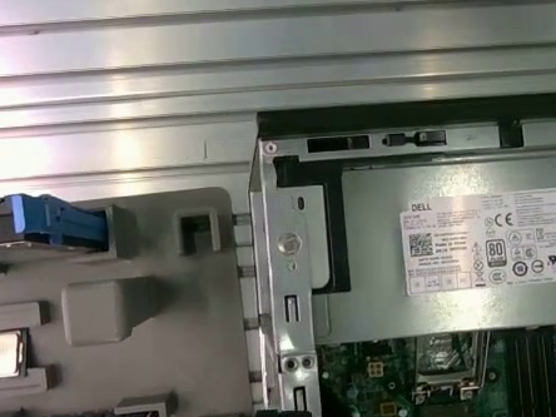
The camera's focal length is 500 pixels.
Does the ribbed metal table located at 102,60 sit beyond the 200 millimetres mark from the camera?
yes

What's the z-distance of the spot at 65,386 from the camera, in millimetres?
Roughly 347 millimetres from the viewpoint.

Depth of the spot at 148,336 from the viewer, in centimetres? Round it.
36 centimetres.

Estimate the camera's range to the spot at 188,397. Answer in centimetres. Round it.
It's 35 centimetres away.

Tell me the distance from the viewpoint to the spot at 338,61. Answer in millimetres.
It's roughly 400 millimetres from the lens.

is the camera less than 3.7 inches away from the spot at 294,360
no

